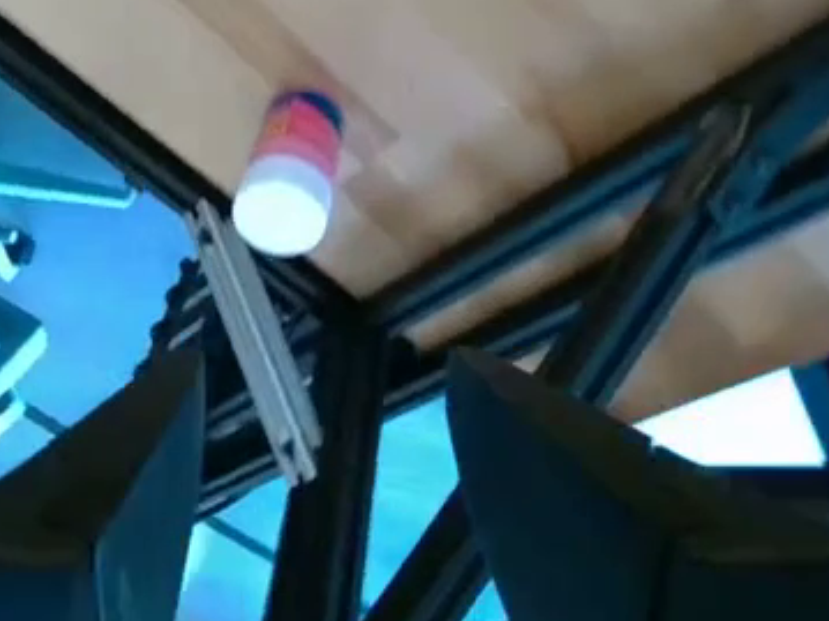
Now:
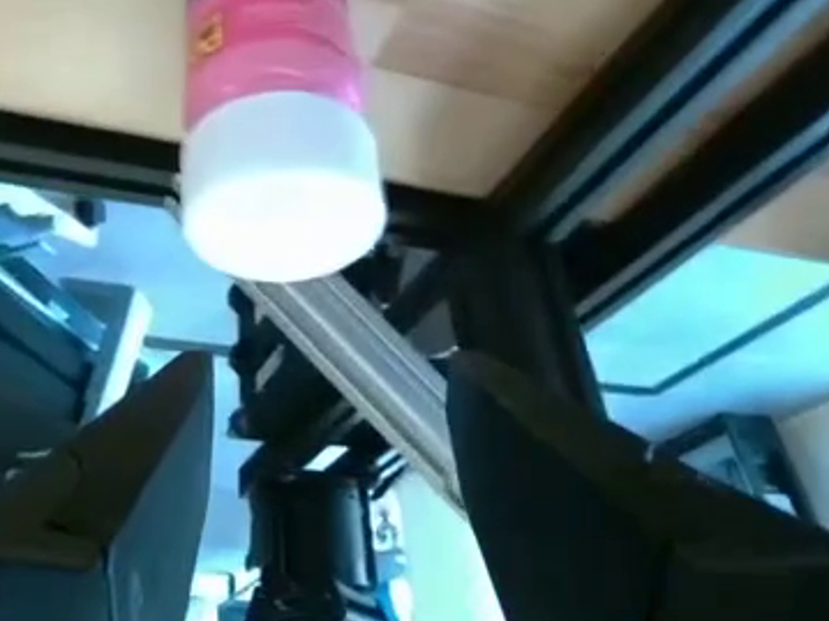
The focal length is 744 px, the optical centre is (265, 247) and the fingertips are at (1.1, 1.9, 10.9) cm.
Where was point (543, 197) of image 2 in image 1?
[391, 306]
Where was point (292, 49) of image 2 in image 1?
[315, 153]
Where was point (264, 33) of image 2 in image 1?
[305, 139]
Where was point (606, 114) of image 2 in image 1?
[440, 269]
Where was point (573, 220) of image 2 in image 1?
[401, 328]
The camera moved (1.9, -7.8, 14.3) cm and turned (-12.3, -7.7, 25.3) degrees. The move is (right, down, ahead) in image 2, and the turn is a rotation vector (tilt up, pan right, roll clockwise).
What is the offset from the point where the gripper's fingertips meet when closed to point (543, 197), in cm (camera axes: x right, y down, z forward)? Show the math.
Same point in image 1: (391, 306)
Lens distortion: small
With the camera's turn undone = (391, 306) rotated by (12.3, 7.7, -25.3) degrees = (475, 64)
Parallax in y = 64 − 197 = -133 px
Pixels from centre = 64 − 247 = -183 px
Depth = (focal length × move down − pixels from centre × move ahead) / parallax = (744 × (-7.8) − (-183) × 14.3) / (-133) = (-5803.2 − (-2616.9)) / (-133) = -3186.3 / (-133) = 24.0 cm
Right of the camera = (x − centre x) × depth / focal length = (543 − 265) × 24.0 / 744 = 9.0 cm
Down from the camera = (y − centre y) × depth / focal length = (197 − 247) × 24.0 / 744 = -1.6 cm
From the fingertips = (right, down, depth) − fingertips = (9.0, -1.6, 24.0) − (1.1, 1.9, 10.9) = (7.9, -3.5, 13.1) cm
Would closing now pinch that exact spot? no
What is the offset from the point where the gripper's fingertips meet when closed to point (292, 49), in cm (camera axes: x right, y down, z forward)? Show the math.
Same point in image 1: (315, 153)
Lens distortion: small
With the camera's turn undone = (315, 153) rotated by (12.3, 7.7, -25.3) degrees = (334, -50)
Parallax in y = -50 − 49 = -99 px
Pixels from centre = -50 − 247 = -297 px
Depth = (focal length × move down − pixels from centre × move ahead) / parallax = (744 × (-7.8) − (-297) × 14.3) / (-99) = (-5803.2 − (-4247.1)) / (-99) = -1556.1 / (-99) = 15.7 cm
Right of the camera = (x − centre x) × depth / focal length = (292 − 265) × 15.7 / 744 = 0.6 cm
Down from the camera = (y − centre y) × depth / focal length = (49 − 247) × 15.7 / 744 = -4.2 cm
From the fingertips = (right, down, depth) − fingertips = (0.6, -4.2, 15.7) − (1.1, 1.9, 10.9) = (-0.5, -6.1, 4.8) cm
Would closing now pinch that exact spot? no
